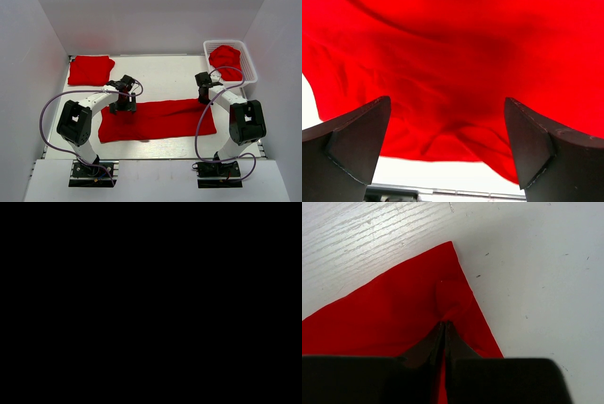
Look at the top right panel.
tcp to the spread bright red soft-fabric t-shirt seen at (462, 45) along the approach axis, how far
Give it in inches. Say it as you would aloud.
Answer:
two inches
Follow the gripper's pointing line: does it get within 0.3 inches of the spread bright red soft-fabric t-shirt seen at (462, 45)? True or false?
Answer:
false
